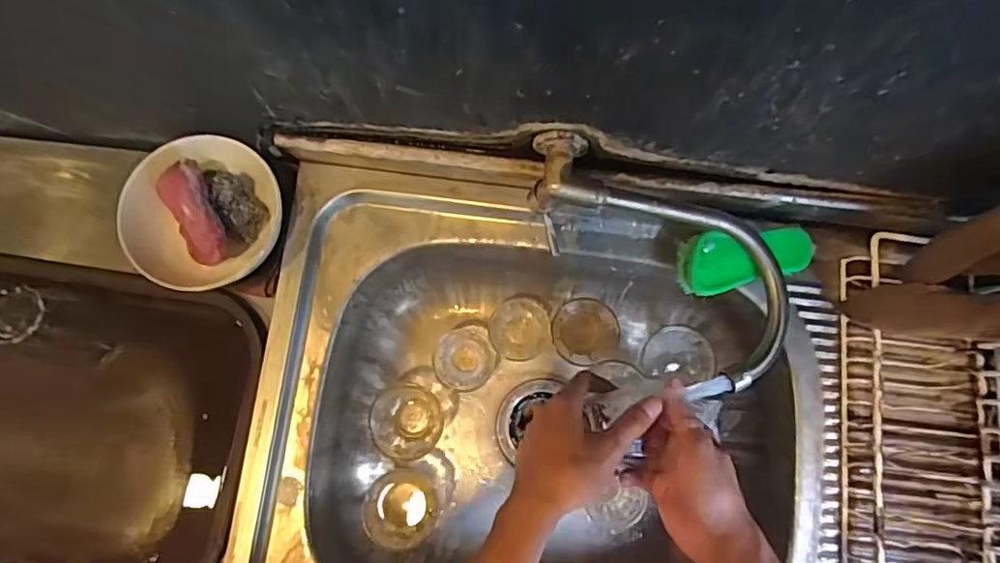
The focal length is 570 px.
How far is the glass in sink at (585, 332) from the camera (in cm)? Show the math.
Edges: (551, 332), (620, 332)
Actual span ≈ 7.9 cm
Span in pixels = 620 - 551 = 69 px
Distance from the camera = focal length · actual span / span in pixels = 570 · 7.9 / 69 = 65.3 cm
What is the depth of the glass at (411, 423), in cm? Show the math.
Edges: (404, 384), (404, 461)
Actual span ≈ 8.7 cm
Span in pixels = 461 - 384 = 77 px
Distance from the camera = focal length · actual span / span in pixels = 570 · 8.7 / 77 = 64.4 cm
